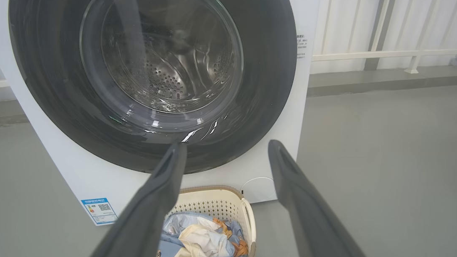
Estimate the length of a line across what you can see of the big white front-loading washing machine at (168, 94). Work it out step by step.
Physical size ≈ 56.5 cm
Endpoints: (15, 94), (305, 94)
Size in the image = 305 − 15 = 290 px
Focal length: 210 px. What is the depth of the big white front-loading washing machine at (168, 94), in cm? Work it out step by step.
Depth = focal length × physical size ÷ size in the image = 210 × 56.5 ÷ 290 = 40.9 cm
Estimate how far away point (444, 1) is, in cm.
118.3
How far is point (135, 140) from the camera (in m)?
0.422
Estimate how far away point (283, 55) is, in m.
0.364
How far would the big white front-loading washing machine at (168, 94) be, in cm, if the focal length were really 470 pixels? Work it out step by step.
Depth = focal length × physical size ÷ size in the image = 470 × 56.5 ÷ 290 = 91.6 cm
